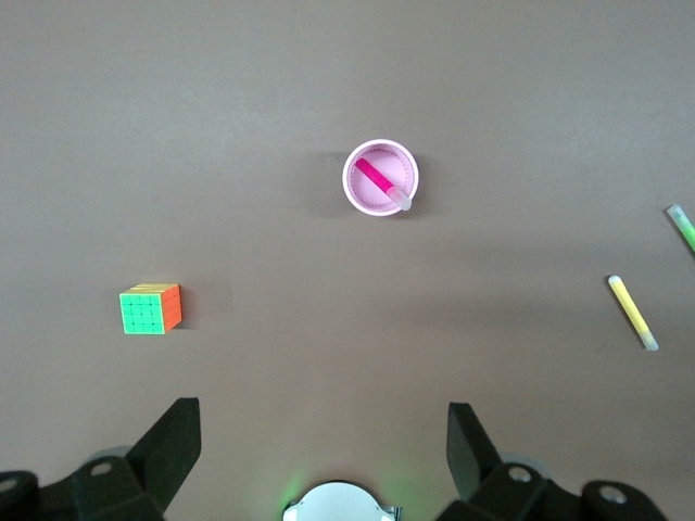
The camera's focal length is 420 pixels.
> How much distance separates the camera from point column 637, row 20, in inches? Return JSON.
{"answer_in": 21.2}
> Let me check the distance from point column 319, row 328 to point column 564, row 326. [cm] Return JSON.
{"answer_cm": 36.9}
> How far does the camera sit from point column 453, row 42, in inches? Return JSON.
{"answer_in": 21.9}
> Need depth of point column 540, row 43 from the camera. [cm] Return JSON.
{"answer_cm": 55.1}
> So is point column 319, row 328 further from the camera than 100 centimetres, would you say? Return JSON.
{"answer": false}
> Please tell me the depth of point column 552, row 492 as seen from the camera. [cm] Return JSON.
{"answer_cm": 10.3}
